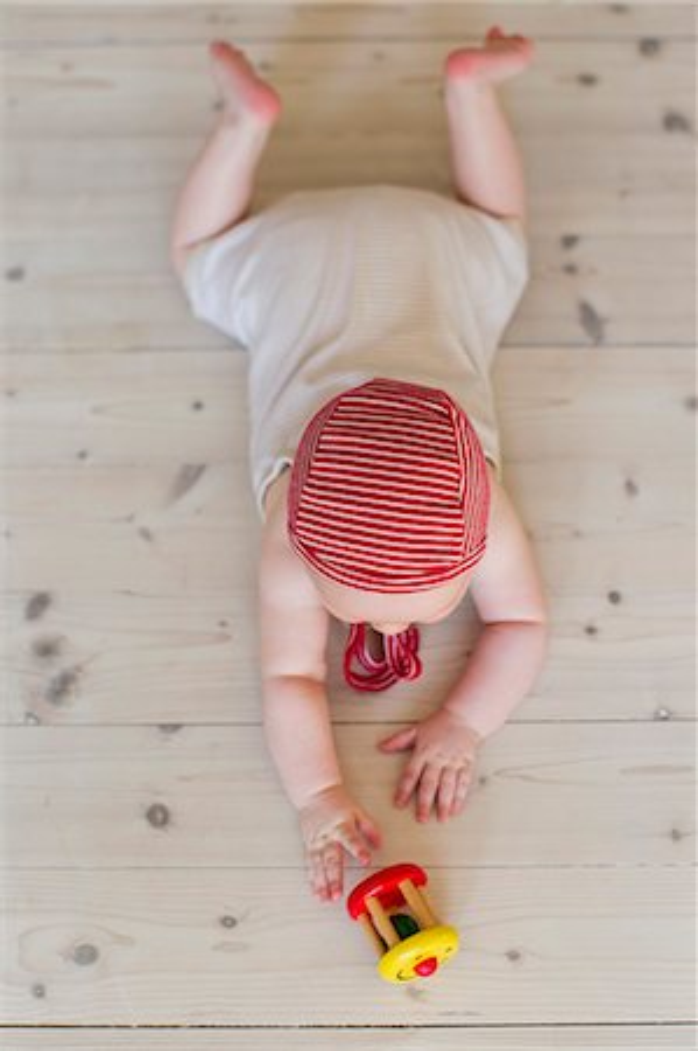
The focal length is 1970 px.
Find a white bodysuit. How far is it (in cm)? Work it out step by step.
Pixel: (360, 304)
Edges: (197, 316), (528, 272)
Span in the image = √((528 − 197)² + (316 − 272)²) = 334 px
True span ≈ 25.9 cm
Distance from the camera = focal length × true span ÷ span in the image = 1970 × 25.9 ÷ 334 = 152.8 cm
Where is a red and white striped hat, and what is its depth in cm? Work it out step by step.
Pixel: (391, 489)
Edges: (386, 589), (393, 381)
Span in the image = √((393 − 386)² + (589 − 381)²) = 208 px
True span ≈ 13.6 cm
Distance from the camera = focal length × true span ÷ span in the image = 1970 × 13.6 ÷ 208 = 128.8 cm
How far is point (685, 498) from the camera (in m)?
1.568
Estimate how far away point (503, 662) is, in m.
1.484
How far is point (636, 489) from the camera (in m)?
1.567
